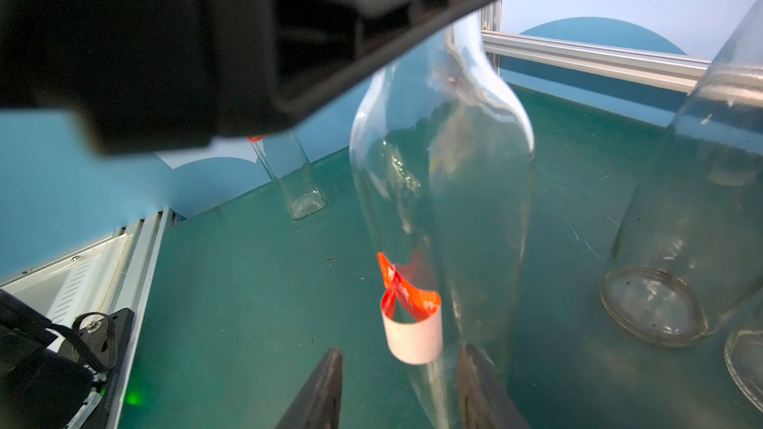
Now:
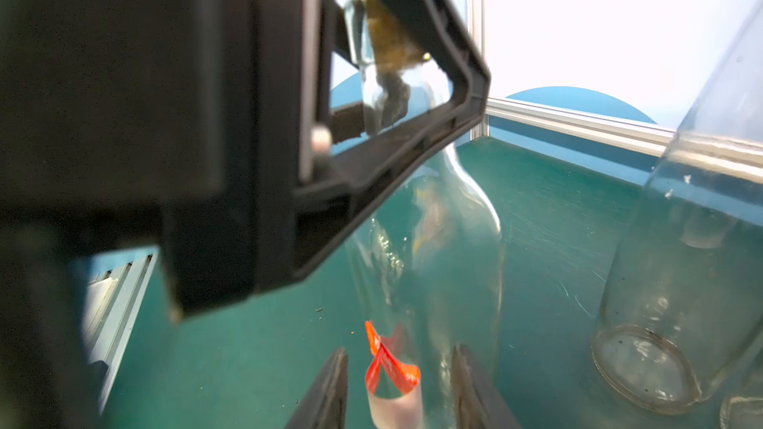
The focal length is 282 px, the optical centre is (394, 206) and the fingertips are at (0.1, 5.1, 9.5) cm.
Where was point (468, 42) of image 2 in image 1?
out of view
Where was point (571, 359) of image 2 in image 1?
[578, 300]
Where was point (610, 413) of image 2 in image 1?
[615, 347]
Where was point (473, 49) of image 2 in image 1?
out of view
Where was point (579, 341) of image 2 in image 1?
[588, 282]
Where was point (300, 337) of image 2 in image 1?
[312, 283]
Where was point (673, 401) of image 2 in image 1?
[678, 335]
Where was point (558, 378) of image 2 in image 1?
[565, 317]
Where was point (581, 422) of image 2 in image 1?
[586, 356]
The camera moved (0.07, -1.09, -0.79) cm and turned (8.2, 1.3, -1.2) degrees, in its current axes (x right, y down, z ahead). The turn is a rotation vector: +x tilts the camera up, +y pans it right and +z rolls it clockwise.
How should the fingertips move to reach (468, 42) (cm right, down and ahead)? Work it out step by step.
Same point in image 1: out of view, so can't triangulate
Estimated depth: about 7.6 cm
Right of the camera: about 2.0 cm
Down from the camera: about -4.1 cm
From the fingertips = (right, down, depth) - fingertips = (2.0, -4.1, 7.6) - (0.1, 5.1, 9.5) = (1.9, -9.2, -1.9) cm
Would the fingertips close on that exact spot? no
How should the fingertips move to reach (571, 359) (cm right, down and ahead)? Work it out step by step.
Same point in image 1: (578, 300)
Lens distortion: small, but non-square pixels can throw off triangulation
Estimated depth: about 25.6 cm
Right of the camera: about 16.1 cm
Down from the camera: about 13.1 cm
From the fingertips = (right, down, depth) - fingertips = (16.1, 13.1, 25.6) - (0.1, 5.1, 9.5) = (16.0, 8.0, 16.1) cm
Would the fingertips close on that exact spot? no
